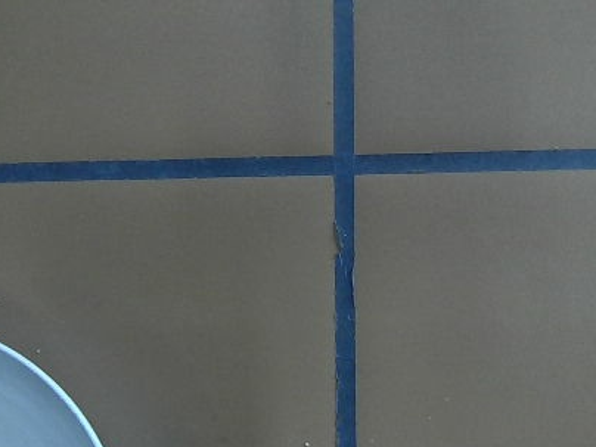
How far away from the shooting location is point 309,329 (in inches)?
13.45

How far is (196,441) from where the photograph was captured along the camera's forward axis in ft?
1.120

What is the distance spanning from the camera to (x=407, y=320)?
340 millimetres

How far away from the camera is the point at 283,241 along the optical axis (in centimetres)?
34.5

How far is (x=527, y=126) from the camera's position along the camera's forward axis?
1.122ft

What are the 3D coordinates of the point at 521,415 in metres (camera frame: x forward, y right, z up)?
(0.334, 0.111, -0.095)

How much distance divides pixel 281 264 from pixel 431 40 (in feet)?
0.441

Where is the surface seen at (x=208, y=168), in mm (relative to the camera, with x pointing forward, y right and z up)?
(349, -45, 28)

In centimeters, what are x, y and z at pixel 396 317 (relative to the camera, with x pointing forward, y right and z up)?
(34.0, 4.9, -4.7)

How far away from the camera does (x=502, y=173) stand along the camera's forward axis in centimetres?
34.1

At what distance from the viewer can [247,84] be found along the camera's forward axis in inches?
13.78

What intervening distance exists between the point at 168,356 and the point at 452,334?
14.4 centimetres

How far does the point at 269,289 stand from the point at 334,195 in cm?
5.8

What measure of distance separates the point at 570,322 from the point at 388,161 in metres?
0.120

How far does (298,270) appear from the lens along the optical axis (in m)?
0.344

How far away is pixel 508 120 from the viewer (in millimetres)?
343

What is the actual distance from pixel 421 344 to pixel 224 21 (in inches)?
7.50

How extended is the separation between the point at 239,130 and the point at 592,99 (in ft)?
0.574
